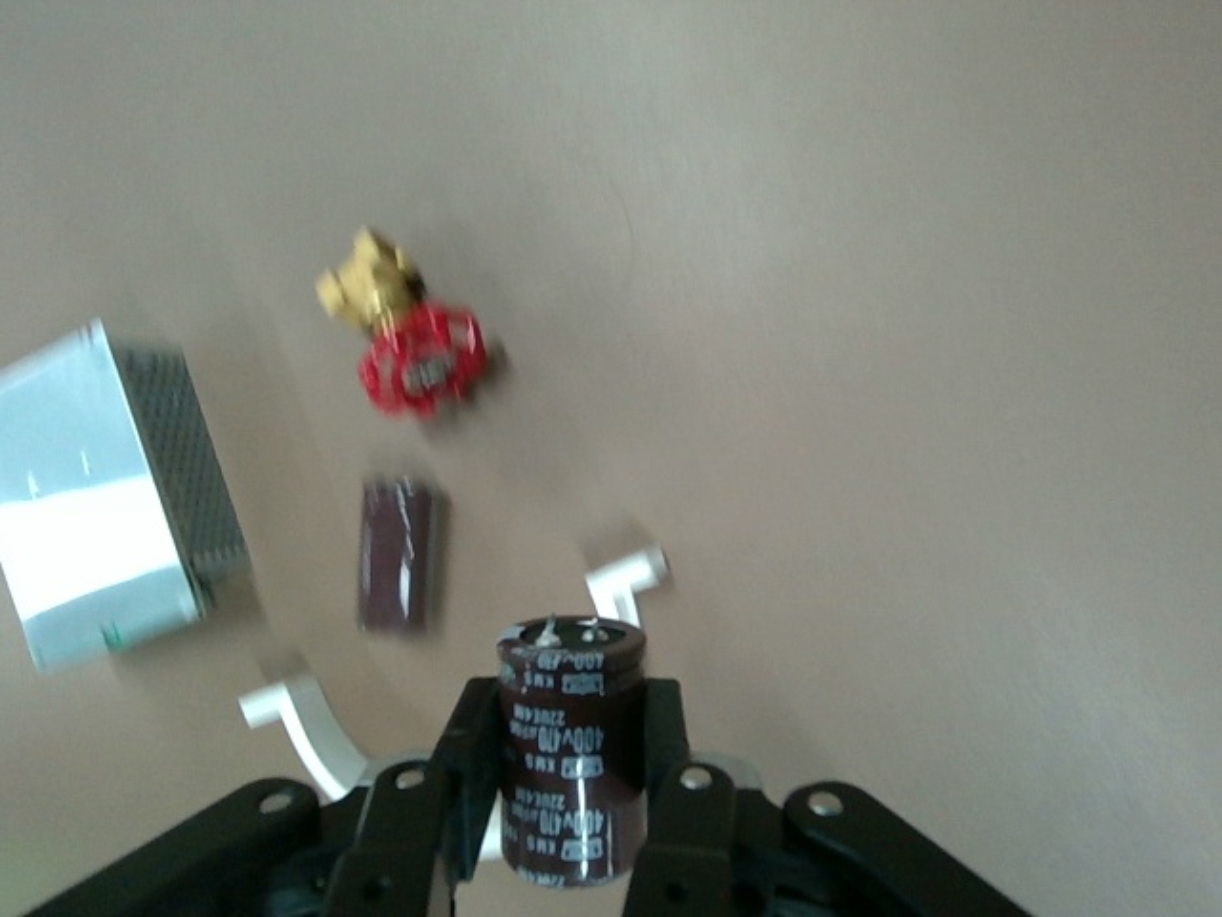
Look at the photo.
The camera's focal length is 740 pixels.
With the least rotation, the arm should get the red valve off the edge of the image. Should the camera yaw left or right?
right
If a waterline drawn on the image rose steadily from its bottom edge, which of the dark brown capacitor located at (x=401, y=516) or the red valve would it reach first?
the dark brown capacitor
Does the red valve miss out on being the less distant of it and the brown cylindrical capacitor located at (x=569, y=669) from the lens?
yes
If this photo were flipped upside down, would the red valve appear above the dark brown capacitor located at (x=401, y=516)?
no
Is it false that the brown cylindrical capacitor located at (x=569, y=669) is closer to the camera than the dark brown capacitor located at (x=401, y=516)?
no
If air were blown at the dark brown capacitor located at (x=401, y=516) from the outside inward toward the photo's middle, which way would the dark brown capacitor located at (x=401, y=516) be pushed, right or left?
right
